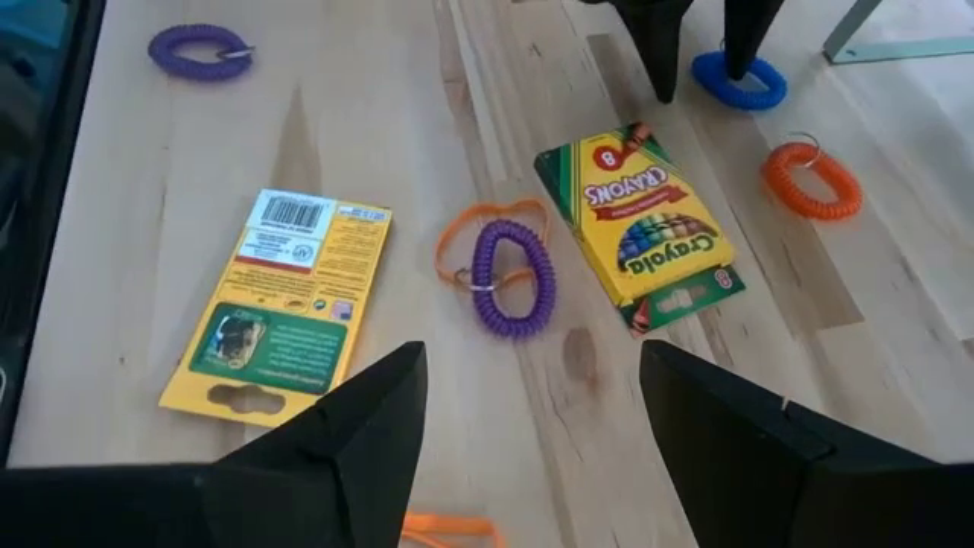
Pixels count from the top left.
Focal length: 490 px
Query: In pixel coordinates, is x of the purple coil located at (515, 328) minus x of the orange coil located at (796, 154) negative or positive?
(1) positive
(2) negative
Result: 2
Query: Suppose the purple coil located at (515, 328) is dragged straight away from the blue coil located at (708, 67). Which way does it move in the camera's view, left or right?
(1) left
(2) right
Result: 1
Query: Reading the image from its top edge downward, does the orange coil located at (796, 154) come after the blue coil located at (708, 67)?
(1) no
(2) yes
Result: 2
